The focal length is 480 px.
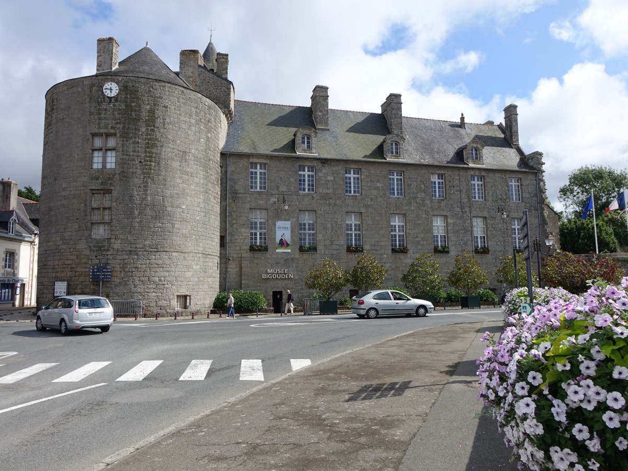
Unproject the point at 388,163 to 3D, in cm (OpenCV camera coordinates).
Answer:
(528, -509, 3369)

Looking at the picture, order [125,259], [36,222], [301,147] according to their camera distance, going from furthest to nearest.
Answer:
[36,222] > [301,147] > [125,259]

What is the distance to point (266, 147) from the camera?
105 feet

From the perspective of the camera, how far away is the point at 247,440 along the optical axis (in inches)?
193

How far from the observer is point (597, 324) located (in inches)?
111

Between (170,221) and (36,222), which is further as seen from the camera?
(36,222)

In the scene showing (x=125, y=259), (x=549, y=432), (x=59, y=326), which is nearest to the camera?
(x=549, y=432)

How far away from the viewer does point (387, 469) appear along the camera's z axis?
4.02 meters

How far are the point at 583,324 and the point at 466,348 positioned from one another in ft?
28.2

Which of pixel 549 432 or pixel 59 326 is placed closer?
pixel 549 432

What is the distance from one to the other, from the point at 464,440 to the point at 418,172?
3101 cm

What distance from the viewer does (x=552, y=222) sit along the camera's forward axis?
36938mm

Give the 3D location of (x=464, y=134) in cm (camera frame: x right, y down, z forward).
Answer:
(1230, -824, 3891)

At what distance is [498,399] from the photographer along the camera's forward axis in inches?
135

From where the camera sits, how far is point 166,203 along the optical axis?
2625 centimetres

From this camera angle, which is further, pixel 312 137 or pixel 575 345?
pixel 312 137

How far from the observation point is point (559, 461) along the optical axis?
2760mm

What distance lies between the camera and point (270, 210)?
31.3 metres

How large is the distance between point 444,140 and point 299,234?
1483cm

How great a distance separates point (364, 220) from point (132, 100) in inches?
642

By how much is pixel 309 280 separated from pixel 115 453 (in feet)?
80.1

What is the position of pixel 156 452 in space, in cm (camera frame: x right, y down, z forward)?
(-151, 209, 457)

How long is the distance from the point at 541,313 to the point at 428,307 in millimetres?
21019
